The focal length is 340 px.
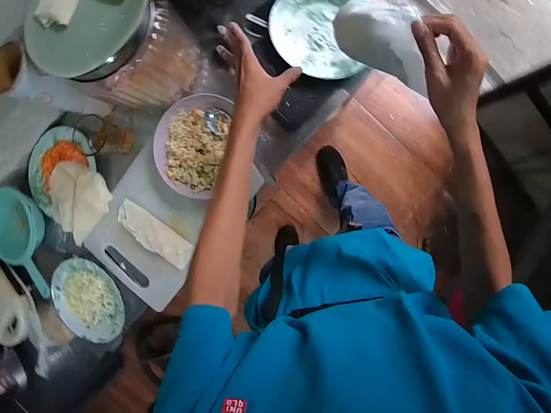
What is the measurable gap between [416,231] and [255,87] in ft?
3.932

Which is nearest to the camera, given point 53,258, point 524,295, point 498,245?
point 524,295

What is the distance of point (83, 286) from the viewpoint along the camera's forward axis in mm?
707

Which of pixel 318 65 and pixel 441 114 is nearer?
pixel 441 114

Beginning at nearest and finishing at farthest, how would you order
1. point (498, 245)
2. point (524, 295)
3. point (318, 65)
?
1. point (524, 295)
2. point (498, 245)
3. point (318, 65)

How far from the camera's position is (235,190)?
1.381ft

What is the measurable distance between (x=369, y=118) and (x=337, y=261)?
1000 mm

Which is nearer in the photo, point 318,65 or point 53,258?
point 318,65

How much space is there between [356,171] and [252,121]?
3.381 feet

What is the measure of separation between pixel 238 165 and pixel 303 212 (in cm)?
106.6

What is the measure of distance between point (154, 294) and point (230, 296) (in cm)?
38.8

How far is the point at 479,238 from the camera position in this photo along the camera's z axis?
0.351 metres

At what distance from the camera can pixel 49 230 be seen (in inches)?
27.81

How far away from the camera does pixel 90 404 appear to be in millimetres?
1319

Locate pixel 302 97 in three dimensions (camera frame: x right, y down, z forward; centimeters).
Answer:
(5.4, -21.1, 64.3)

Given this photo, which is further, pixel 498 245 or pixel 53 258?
pixel 53 258

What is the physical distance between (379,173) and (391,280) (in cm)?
96.6

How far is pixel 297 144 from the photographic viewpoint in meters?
0.671

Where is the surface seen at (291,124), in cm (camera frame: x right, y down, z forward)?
(3.2, -15.9, 65.7)

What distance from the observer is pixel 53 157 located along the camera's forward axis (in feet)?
2.263

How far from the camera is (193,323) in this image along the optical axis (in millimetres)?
359

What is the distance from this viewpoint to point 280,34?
0.607m

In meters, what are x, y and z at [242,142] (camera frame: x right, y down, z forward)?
(-0.041, -0.081, 0.427)
